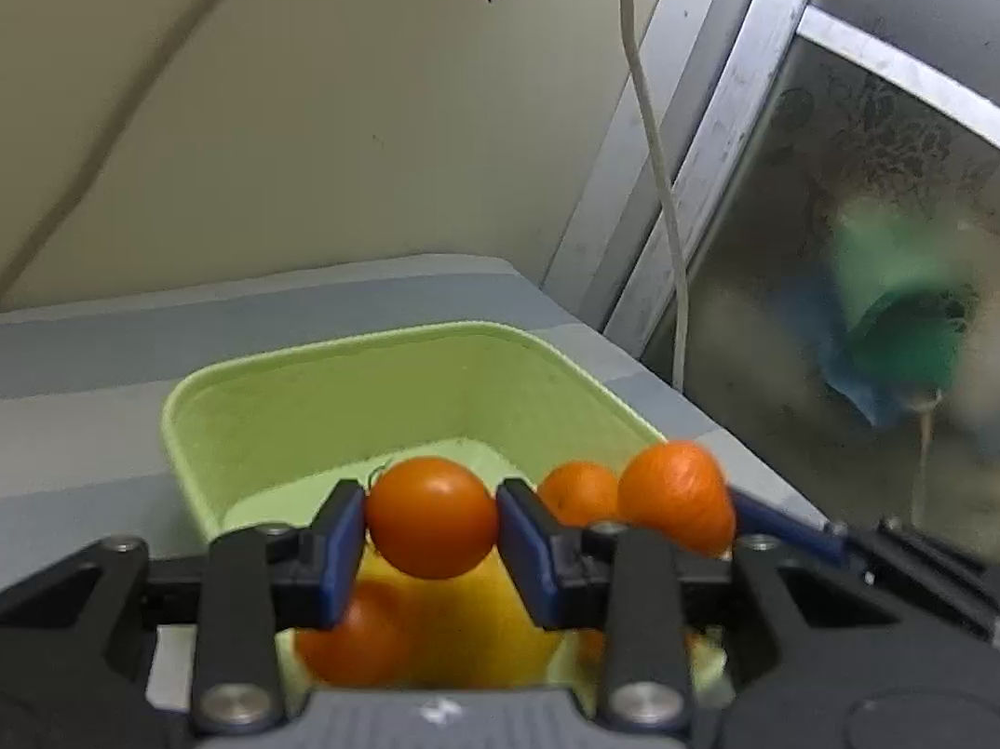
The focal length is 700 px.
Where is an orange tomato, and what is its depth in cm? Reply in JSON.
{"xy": [431, 516], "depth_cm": 14.4}
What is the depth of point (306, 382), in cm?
25.4
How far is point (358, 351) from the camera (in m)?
0.264
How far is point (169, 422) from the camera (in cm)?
19.8
